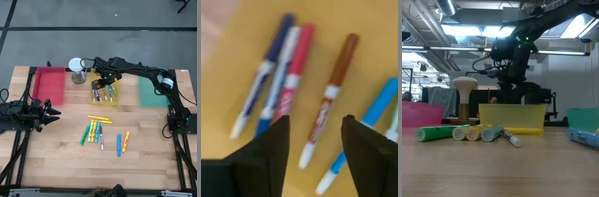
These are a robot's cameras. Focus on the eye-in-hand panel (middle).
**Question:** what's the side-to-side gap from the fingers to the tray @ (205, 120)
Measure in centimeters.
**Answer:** Left: 12.0 centimeters.

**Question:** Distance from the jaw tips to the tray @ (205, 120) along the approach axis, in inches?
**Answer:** 3.4 inches.

